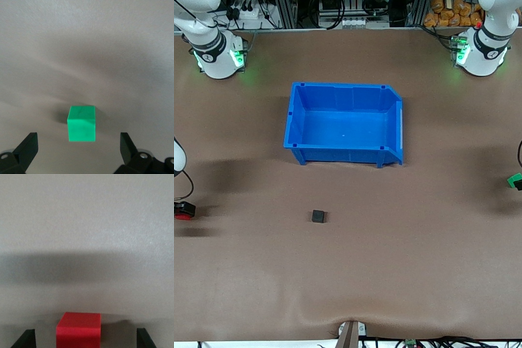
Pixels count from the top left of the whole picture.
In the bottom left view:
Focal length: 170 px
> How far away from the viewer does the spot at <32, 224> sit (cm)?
16 centimetres
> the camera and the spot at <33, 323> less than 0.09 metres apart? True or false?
false
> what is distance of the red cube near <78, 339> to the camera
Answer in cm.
13 centimetres
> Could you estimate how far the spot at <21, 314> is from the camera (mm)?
165 millimetres
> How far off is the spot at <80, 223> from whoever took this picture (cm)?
16 centimetres
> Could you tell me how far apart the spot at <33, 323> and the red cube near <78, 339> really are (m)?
0.06 metres
